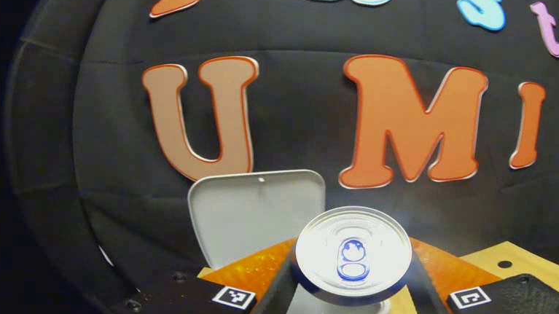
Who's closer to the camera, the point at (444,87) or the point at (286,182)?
The point at (286,182).
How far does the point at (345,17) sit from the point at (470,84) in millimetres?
375 millimeters.
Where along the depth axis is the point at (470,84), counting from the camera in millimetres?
413 millimeters.
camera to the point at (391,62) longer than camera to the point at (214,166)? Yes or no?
No.
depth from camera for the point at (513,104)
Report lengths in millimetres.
411 millimeters.
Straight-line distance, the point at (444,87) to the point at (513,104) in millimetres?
293 millimeters.
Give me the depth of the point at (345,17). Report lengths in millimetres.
432 millimeters.
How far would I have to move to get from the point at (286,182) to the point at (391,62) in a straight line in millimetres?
372 millimeters.
